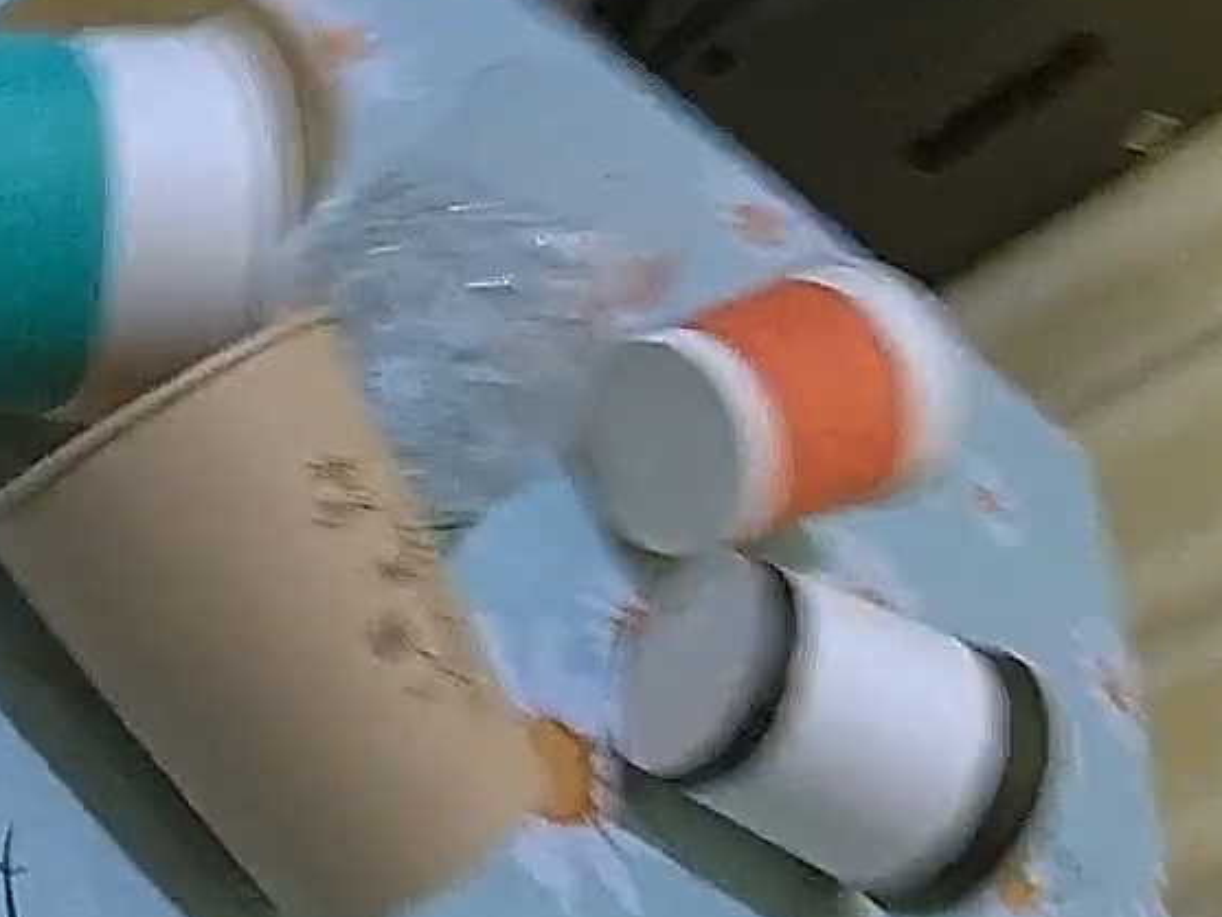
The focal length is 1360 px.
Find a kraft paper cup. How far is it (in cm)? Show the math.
Pixel: (231, 562)
Opposite edges: (134, 401), (448, 883)
Span in the image = √((448 - 134)² + (883 - 401)²) = 575 px
Actual span ≈ 8.7 cm
Depth = focal length · actual span / span in the image = 1360 · 8.7 / 575 = 20.6 cm
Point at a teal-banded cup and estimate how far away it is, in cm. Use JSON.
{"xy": [12, 216], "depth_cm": 18.6}
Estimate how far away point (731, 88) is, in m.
1.16
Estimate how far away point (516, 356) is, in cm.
26.7
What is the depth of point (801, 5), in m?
1.10
